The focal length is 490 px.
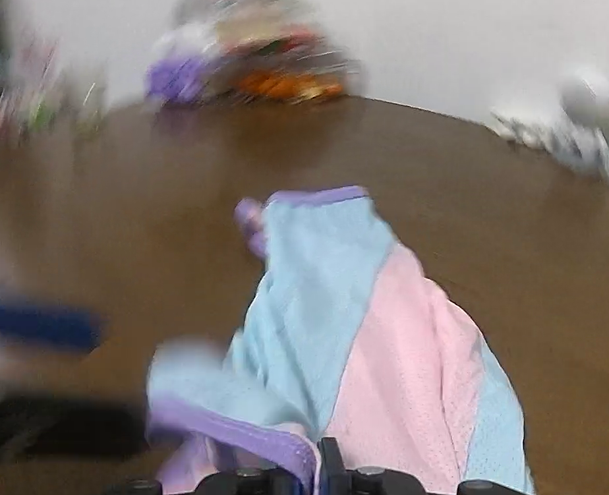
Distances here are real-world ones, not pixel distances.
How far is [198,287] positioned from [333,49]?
2.072 ft

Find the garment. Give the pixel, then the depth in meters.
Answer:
(396,345), 0.259 meters

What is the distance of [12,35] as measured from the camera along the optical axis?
2.28 m

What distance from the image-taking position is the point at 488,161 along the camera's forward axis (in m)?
0.56

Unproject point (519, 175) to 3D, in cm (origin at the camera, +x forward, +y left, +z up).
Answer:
(52.7, -24.5, 9.0)

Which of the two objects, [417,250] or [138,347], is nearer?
[138,347]

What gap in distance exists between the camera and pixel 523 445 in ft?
0.69

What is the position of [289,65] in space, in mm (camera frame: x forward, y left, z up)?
(807, 26, 315)

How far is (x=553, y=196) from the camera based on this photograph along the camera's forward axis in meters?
0.48

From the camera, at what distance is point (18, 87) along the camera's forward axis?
6.961 ft

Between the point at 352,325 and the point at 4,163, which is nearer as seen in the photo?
the point at 352,325

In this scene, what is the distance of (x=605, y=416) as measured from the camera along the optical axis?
0.719 ft

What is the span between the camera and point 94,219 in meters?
0.45

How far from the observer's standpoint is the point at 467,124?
702 millimetres

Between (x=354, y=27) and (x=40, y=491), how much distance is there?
0.85 metres

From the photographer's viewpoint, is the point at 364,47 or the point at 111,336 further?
the point at 364,47

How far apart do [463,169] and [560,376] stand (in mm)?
327

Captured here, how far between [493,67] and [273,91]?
0.37 meters
